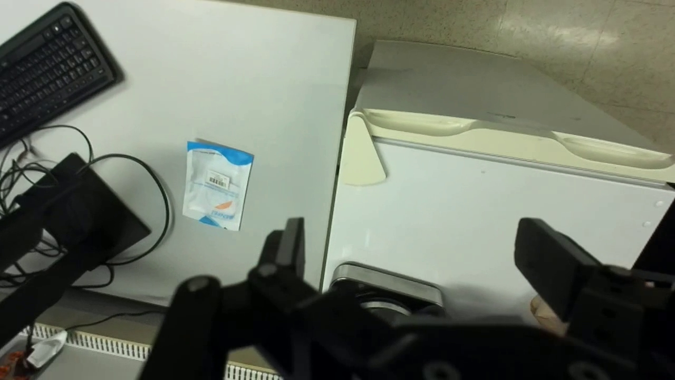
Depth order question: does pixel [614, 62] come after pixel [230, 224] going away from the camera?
yes
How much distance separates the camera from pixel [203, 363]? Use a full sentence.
Pixel [203, 363] has a depth from the camera of 8.0cm.
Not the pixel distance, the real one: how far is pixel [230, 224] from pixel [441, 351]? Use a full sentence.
As the crow flies, pixel [230, 224] to pixel [441, 351] is 88.7cm.
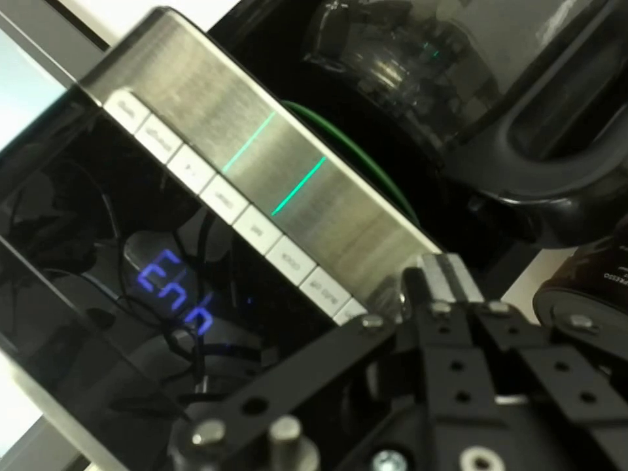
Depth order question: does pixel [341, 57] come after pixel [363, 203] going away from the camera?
yes
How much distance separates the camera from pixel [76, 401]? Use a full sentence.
Pixel [76, 401] has a depth from the camera of 17.1cm.
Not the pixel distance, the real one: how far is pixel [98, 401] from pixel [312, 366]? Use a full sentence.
As the crow flies, pixel [98, 401] to pixel [312, 366] is 10.4cm.
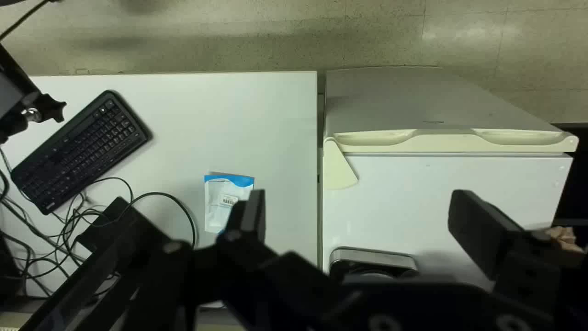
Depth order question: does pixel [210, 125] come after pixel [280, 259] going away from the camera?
yes
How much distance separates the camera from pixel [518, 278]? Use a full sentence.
Pixel [518, 278] has a depth from the camera of 9.0cm.
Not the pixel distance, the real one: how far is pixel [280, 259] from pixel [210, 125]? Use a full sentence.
As the crow flies, pixel [280, 259] to pixel [210, 125] is 84.4cm.
